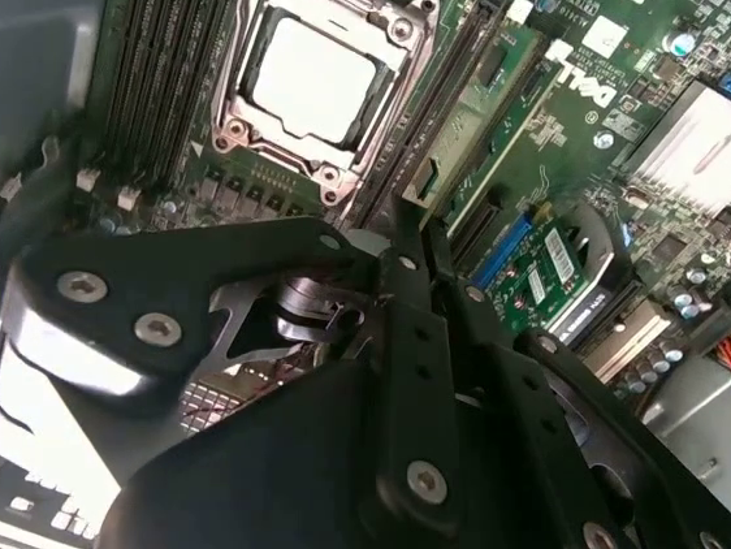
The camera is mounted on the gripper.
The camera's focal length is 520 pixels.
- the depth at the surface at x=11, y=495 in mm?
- 192 mm.
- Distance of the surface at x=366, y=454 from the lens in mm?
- 72 mm.
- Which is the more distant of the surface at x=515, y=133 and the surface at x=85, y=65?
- The surface at x=85, y=65.
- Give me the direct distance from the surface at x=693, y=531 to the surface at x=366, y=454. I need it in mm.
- 55 mm.
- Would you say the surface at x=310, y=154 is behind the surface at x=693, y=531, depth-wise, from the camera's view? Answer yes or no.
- Yes.
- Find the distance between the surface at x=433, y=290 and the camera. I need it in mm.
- 135 mm.
